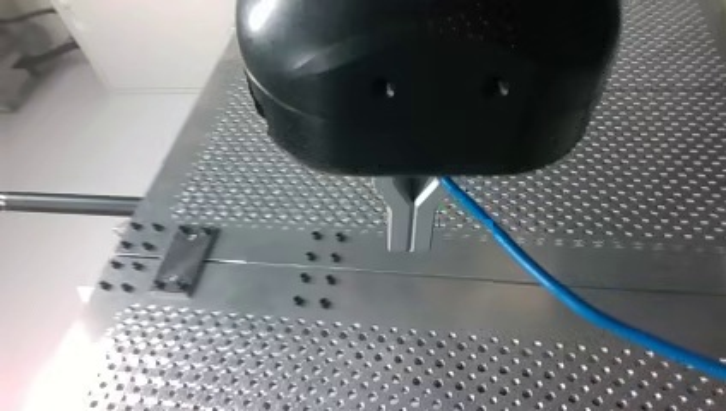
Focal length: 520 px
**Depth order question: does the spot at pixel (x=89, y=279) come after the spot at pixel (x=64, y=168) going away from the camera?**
Nope.

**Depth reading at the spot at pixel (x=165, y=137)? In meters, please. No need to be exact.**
About 1.9 meters.

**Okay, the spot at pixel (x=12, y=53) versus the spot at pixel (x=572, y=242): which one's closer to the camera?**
The spot at pixel (x=572, y=242).

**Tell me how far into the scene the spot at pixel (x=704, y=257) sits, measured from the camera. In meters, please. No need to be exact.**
About 0.5 meters.

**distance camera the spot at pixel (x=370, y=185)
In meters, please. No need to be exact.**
About 0.7 meters.

